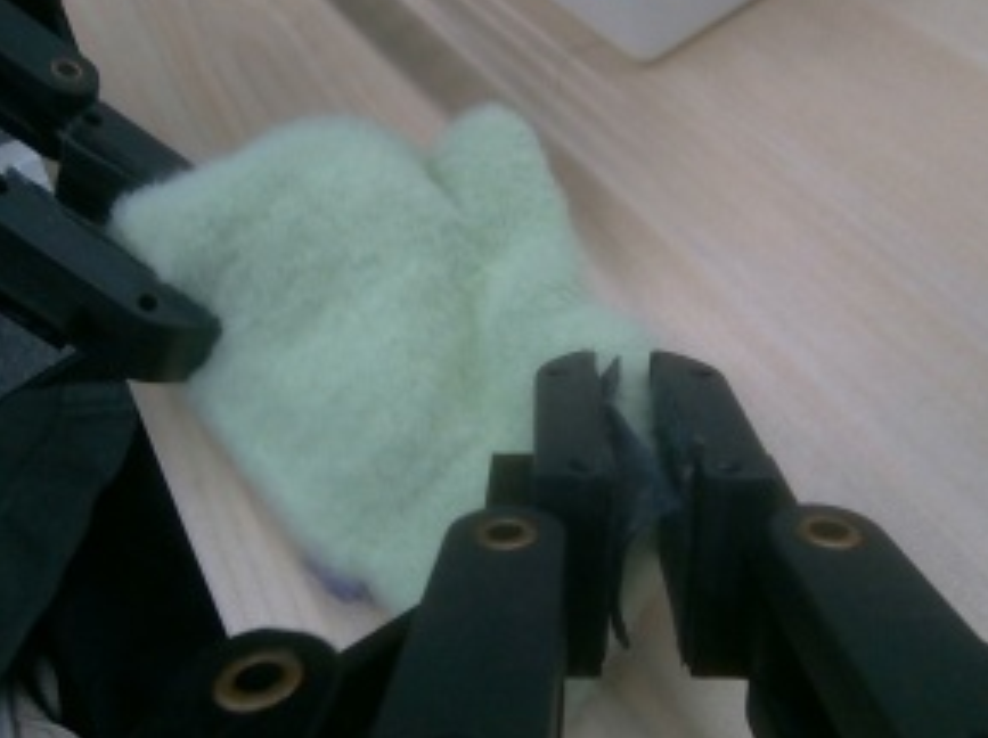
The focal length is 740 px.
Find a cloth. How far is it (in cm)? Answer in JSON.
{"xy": [381, 261], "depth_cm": 11.4}
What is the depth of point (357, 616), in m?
0.119
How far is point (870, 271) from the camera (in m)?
0.140
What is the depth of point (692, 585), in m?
0.075
